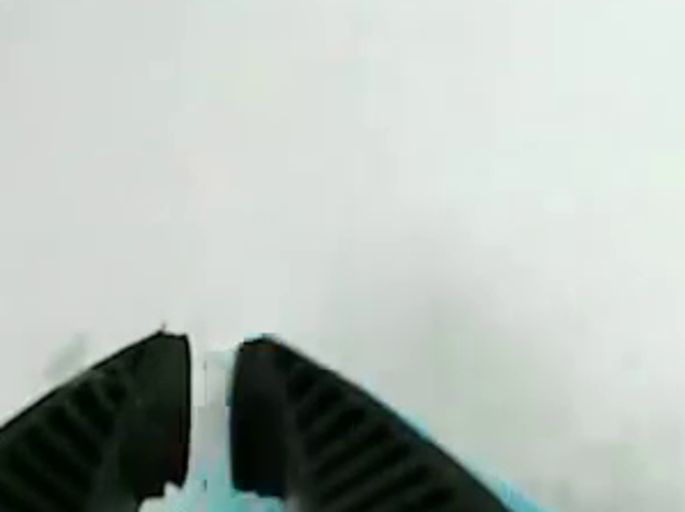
- Need depth of pixel <341, 10> from the camera. In centimetres, please.
- approx. 47.1 centimetres
- When you look at this picture and think about how far things are from the camera, which would you say is nearer, pixel <607, 19> or pixel <518, 437>?
- pixel <518, 437>
- the depth at pixel <352, 354> in centimetres?
- approx. 38.6 centimetres
- how far pixel <352, 354> from pixel <67, 221>
In centimetres, please.
- approx. 12.5 centimetres
- What's the camera's distance to pixel <483, 200> in centimetres?
- approx. 42.5 centimetres
- depth of pixel <67, 221>
In centimetres, please.
- approx. 40.5 centimetres
